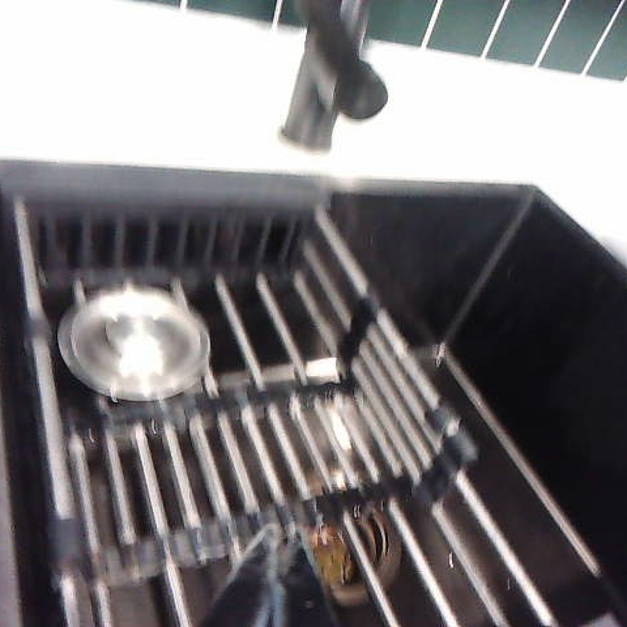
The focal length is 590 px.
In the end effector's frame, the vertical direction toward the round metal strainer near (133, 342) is down.
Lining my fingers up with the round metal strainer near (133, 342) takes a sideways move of 11.7 centimeters left.
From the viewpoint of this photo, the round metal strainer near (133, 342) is 35.4 centimeters away.
